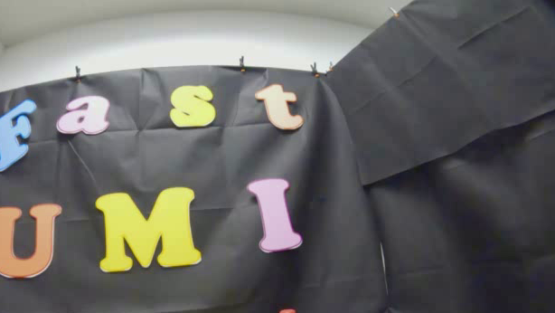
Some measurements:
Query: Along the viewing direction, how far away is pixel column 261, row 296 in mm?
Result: 891
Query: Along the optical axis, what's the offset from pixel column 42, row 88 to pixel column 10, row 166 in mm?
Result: -173
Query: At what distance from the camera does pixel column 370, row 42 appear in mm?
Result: 1136
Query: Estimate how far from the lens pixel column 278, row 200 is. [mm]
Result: 1085
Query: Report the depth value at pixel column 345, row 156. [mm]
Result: 1196
